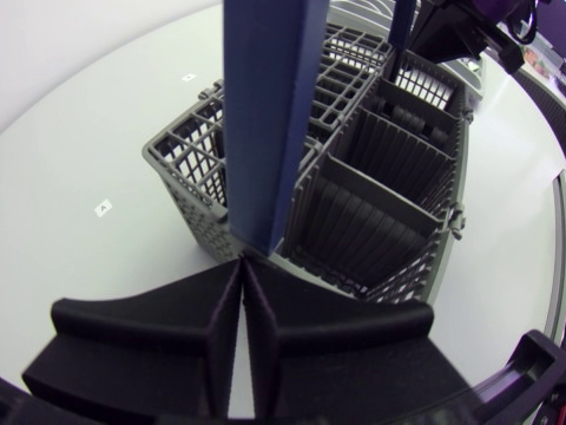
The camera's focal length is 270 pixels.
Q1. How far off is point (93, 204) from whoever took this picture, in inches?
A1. About 9.0in

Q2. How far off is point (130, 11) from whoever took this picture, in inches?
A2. About 15.2in

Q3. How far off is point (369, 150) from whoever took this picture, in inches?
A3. About 7.3in

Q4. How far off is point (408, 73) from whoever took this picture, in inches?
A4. About 8.1in

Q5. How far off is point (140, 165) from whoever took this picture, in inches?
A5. About 10.1in

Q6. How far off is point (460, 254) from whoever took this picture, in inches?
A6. About 9.0in

